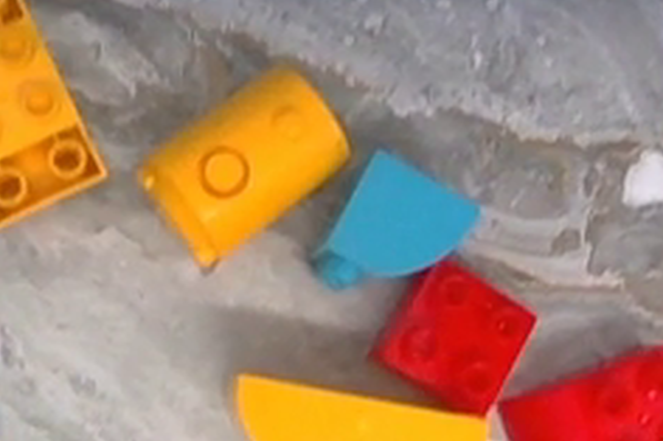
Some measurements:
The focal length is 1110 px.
(1) How long is the smooth orange cylinder at (273, 144)? [centimetres] Reply in plain English.
Solution: In real life, the smooth orange cylinder at (273, 144) is about 5.0cm long.
(2) open gripper how much for the smooth orange cylinder at (273, 144)? [centimetres] Reply in plain English.
Solution: The smooth orange cylinder at (273, 144) is roughly 3.1cm across.
